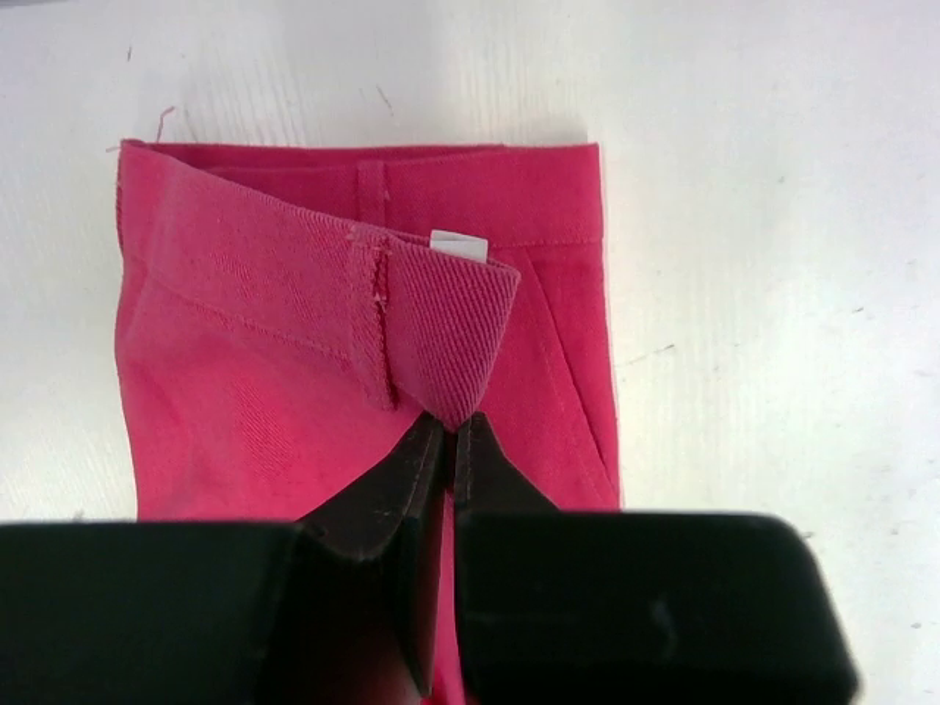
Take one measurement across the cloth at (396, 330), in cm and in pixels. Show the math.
True size: about 20.9 cm
Endpoints: (116, 330), (605, 330)
Size in the image = 605 - 116 = 489 px
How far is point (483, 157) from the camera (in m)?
0.239
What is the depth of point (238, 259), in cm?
19.4
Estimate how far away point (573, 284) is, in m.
0.256
